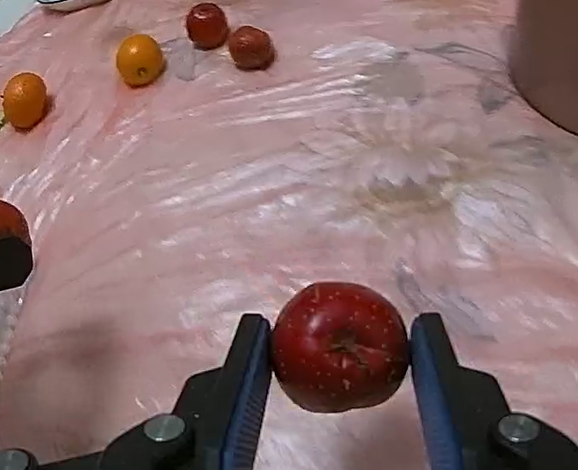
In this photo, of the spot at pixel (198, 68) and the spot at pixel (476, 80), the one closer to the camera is the spot at pixel (476, 80).
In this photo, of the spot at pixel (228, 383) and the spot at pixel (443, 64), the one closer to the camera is the spot at pixel (228, 383).
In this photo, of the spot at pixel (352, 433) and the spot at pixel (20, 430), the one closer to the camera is the spot at pixel (352, 433).
